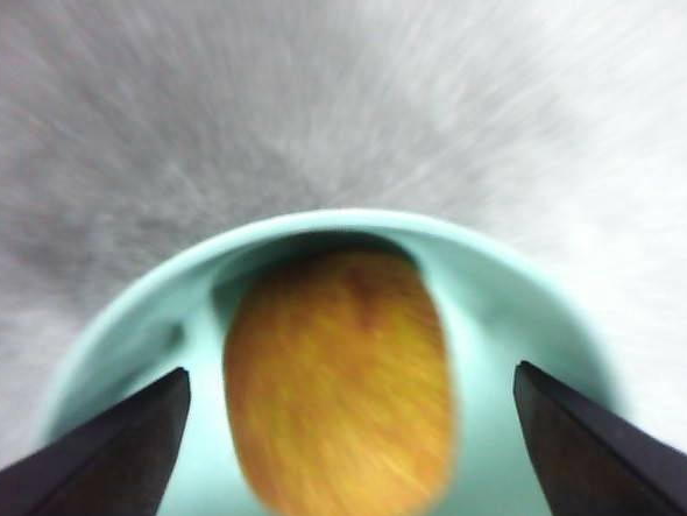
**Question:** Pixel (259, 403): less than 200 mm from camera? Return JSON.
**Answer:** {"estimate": true}

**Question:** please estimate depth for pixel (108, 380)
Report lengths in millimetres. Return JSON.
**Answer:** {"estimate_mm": 114}

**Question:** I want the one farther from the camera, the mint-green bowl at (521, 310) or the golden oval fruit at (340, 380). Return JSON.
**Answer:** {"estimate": "mint-green bowl"}

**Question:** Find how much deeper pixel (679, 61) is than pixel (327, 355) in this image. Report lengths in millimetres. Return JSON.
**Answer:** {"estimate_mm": 32}

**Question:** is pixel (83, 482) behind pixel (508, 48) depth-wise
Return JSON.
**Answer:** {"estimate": false}

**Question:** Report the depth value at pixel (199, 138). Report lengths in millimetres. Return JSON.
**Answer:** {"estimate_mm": 142}

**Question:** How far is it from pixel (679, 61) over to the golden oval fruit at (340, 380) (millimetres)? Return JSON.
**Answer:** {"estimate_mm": 130}

